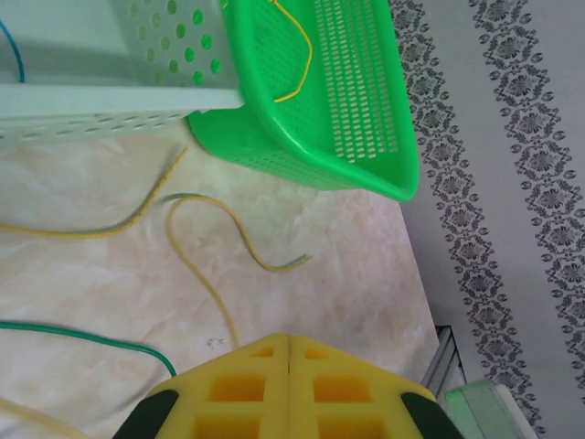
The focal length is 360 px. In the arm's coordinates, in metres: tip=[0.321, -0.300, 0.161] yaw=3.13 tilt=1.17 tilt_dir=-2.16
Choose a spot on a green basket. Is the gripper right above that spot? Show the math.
Green basket: pixel (356, 110)
Where the gripper would land: (58, 365)
Gap right in the picture ≈ 0.228 m
Gap up in the picture ≈ 0.285 m
Picture right, in the arm's axes = (cos(yaw), sin(yaw)) = (cos(3.13), sin(3.13)) = (-1.000, 0.012)
Picture up, in the arm's axes = (-sin(yaw), cos(yaw)) = (-0.012, -1.000)
Move = gap right × picture right + gap up × picture up = 0.228 × (-1.000, 0.012) + 0.285 × (-0.012, -1.000) = (-0.231, -0.282) m
New position = tip + move = (0.321, -0.300) + (-0.231, -0.282) = (0.090, -0.582) m
Length of the move = √((-0.231)² + (-0.282)²) = 0.365 m
Lined up (within 0.02 m)? 0.365 ≥ 0.02, so no
